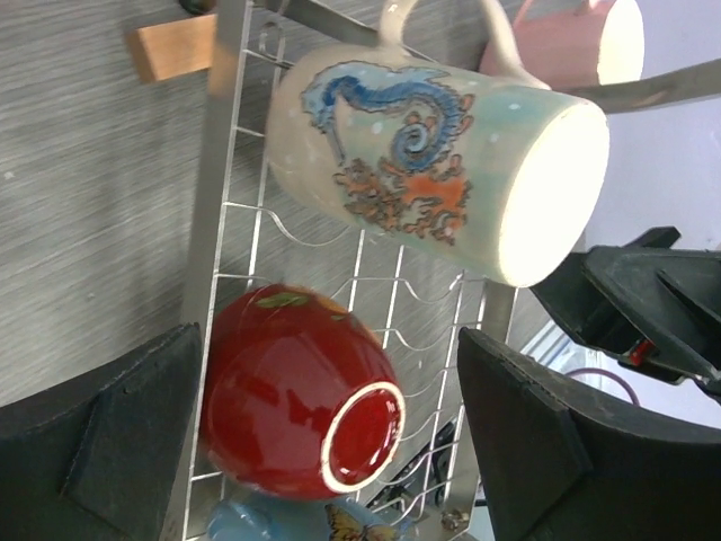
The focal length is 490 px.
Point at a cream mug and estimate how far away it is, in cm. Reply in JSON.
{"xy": [450, 157], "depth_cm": 17.8}
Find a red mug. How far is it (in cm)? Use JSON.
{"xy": [304, 402], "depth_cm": 21.9}
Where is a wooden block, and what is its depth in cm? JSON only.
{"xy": [171, 47], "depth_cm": 23.8}
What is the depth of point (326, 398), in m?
0.217
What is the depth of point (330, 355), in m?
0.229
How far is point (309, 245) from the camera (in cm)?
35.1
